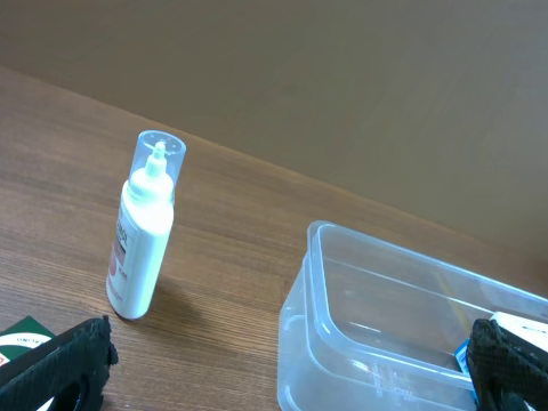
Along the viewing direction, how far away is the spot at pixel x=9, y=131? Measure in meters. It's about 0.429 meters away.
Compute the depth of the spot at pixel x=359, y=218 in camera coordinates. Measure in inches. I'd say 22.8 inches.
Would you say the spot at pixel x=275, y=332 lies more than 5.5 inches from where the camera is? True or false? true
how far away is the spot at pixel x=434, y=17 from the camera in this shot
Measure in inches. It's 19.7 inches away.
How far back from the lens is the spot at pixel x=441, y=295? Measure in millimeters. 341 millimeters from the camera.
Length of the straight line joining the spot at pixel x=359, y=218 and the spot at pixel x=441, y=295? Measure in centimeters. 24.8 centimeters or so.
